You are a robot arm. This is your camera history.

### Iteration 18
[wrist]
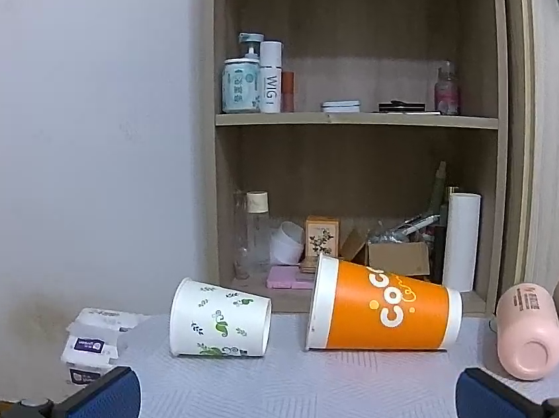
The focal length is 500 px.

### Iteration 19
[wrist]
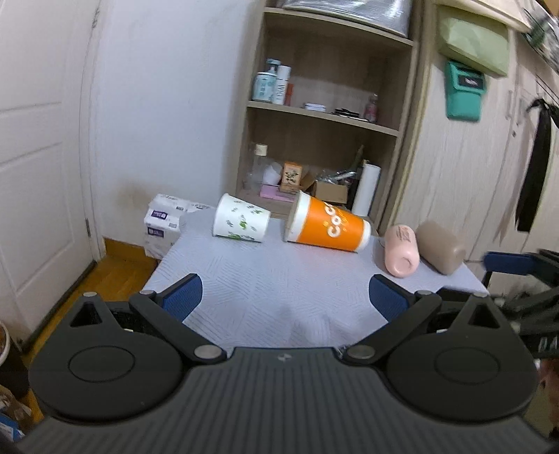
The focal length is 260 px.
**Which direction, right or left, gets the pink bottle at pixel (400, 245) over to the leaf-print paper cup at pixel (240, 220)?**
left

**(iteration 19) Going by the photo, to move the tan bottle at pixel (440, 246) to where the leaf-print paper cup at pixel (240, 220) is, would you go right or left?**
left

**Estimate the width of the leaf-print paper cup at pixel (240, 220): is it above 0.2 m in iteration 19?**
no

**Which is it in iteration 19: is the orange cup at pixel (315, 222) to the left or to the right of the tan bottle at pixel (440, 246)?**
left

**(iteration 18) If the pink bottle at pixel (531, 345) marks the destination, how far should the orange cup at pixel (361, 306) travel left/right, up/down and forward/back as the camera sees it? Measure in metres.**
right 0.14 m, down 0.03 m and back 0.05 m

